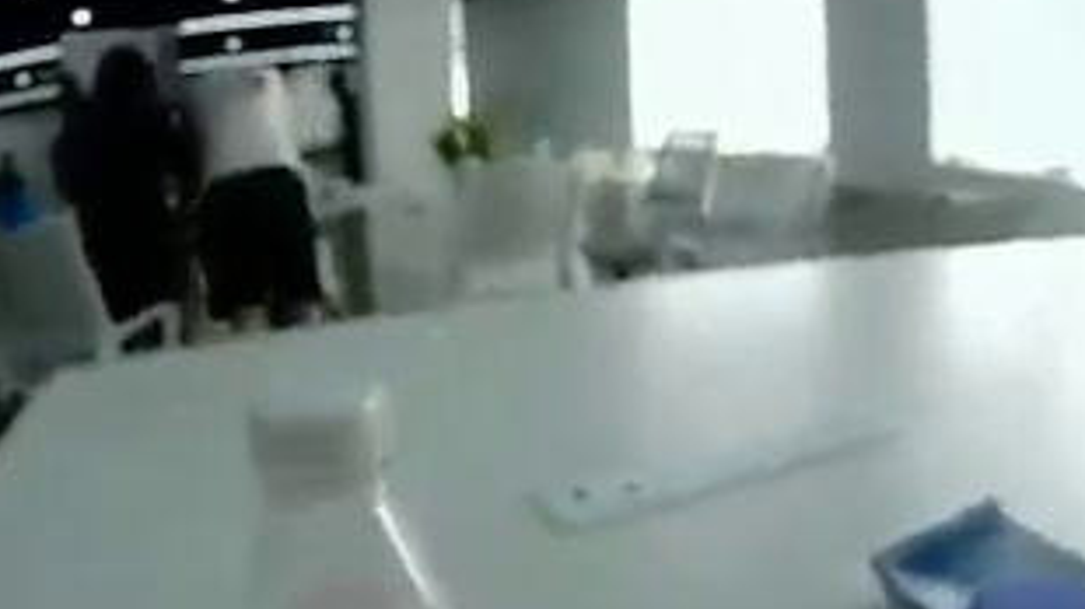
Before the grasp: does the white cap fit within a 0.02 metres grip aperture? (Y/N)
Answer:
N
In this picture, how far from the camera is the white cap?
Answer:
about 0.158 metres
